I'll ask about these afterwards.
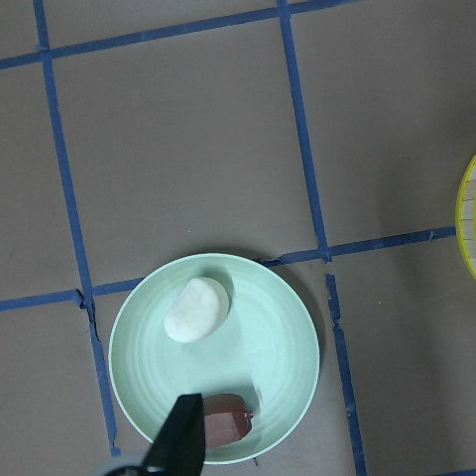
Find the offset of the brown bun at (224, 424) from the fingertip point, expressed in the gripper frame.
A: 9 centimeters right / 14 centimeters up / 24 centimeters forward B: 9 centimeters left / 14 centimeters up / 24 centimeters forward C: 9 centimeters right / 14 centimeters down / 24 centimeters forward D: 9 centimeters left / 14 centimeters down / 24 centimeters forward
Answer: D
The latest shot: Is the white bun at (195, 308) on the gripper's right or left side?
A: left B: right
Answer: A
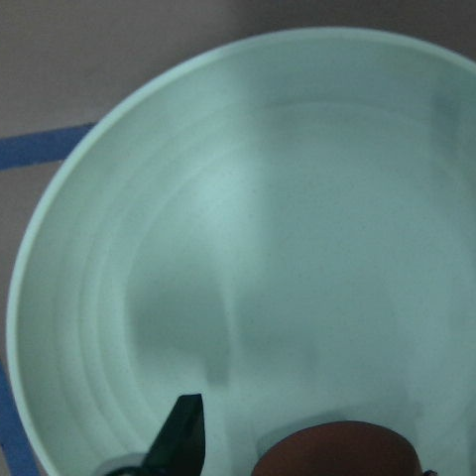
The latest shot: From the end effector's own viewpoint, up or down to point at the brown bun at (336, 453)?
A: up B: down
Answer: B
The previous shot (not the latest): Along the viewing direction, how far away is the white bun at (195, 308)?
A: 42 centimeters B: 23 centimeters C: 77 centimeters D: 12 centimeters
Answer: A
